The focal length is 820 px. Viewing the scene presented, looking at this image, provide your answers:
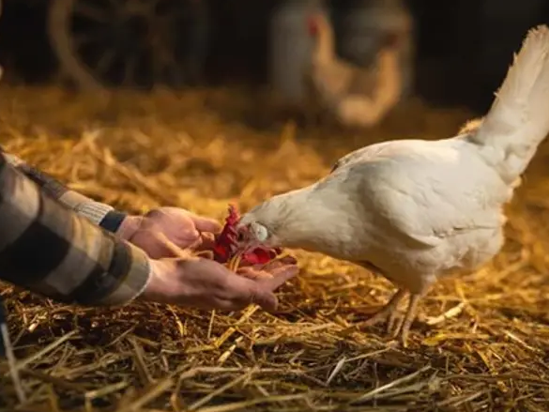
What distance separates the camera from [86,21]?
17.2 ft

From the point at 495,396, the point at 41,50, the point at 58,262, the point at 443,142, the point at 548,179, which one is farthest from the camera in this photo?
the point at 41,50

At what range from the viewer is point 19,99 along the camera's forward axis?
403 cm

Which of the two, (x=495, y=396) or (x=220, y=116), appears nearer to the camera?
(x=495, y=396)

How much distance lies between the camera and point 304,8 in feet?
16.0

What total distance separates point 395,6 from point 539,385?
3.53 m

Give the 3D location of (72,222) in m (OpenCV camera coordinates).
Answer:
(-0.35, 0.03, 1.41)

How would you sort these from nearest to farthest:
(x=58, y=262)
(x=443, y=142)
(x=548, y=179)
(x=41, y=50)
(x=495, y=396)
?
(x=58, y=262)
(x=495, y=396)
(x=443, y=142)
(x=548, y=179)
(x=41, y=50)

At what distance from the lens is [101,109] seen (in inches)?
160

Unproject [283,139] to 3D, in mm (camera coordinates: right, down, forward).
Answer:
(44, -314, 3848)

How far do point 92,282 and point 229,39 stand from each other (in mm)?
4539

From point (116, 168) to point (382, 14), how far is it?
2.71m

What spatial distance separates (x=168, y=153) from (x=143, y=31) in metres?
1.88

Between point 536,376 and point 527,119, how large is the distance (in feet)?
2.21

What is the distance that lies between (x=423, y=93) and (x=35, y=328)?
4123 millimetres

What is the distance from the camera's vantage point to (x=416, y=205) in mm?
1805

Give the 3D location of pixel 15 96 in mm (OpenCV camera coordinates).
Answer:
(-1252, -531, 3947)

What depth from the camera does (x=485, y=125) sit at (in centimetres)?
206

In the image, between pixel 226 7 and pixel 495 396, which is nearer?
pixel 495 396

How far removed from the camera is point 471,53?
5470 millimetres

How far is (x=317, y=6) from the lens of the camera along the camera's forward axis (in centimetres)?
492

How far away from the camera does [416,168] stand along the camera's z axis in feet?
6.02
